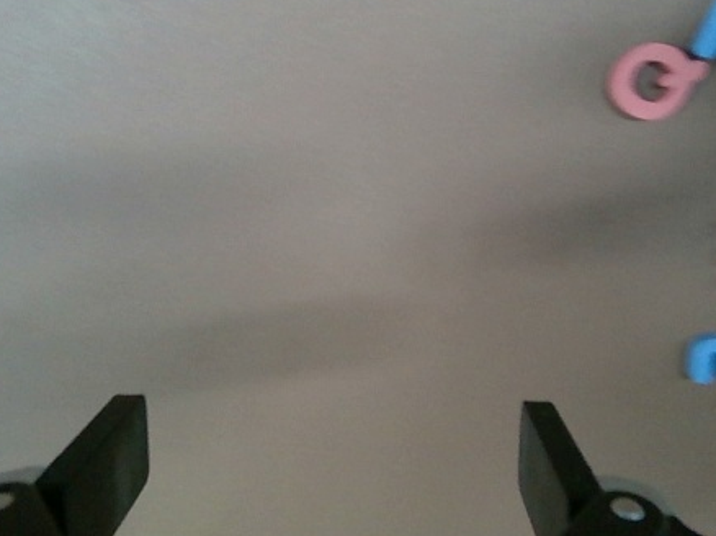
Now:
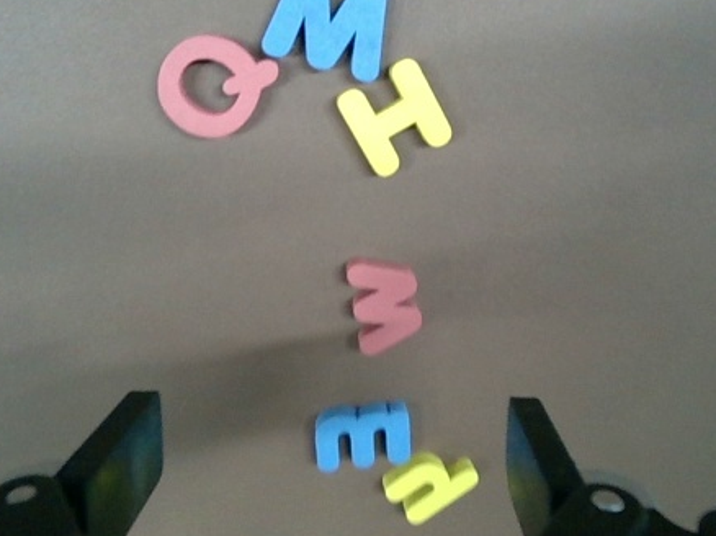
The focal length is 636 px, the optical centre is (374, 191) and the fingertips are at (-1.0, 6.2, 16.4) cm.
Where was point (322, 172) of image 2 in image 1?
out of view
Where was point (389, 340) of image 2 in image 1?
out of view
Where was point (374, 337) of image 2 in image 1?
out of view
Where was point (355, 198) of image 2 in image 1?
out of view
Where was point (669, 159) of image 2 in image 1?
out of view
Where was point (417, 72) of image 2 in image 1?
out of view
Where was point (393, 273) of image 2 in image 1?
out of view
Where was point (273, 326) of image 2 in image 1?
[669, 265]
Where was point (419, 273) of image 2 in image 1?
out of view
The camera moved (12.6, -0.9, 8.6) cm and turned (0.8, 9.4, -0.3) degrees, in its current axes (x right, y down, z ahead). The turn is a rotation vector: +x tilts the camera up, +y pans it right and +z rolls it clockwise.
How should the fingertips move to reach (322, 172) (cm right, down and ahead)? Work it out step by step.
Same point in image 1: out of view, so can't triangulate
Depth by eye ≈ 22.0 cm
Right of the camera = (x - centre x) · depth / focal length = (322 - 374) · 22.0 / 636 = -1.8 cm
Down from the camera = (y - centre y) · depth / focal length = (172 - 191) · 22.0 / 636 = -0.7 cm
Offset = (right, down, depth) - fingertips = (-1.8, -0.7, 22.0) - (-1.0, 6.2, 16.4) = (-0.8, -6.9, 5.6) cm
If I closed now, would that point be between the fingertips? no
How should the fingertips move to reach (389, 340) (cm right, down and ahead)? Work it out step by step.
Same point in image 1: out of view, so can't triangulate
Depth by eye ≈ 23.1 cm
Right of the camera = (x - centre x) · depth / focal length = (389 - 374) · 23.1 / 636 = 0.5 cm
Down from the camera = (y - centre y) · depth / focal length = (340 - 191) · 23.1 / 636 = 5.4 cm
Offset = (right, down, depth) - fingertips = (0.5, 5.4, 23.1) - (-1.0, 6.2, 16.4) = (1.5, -0.8, 6.7) cm
If I closed now, would that point be between the fingertips? no
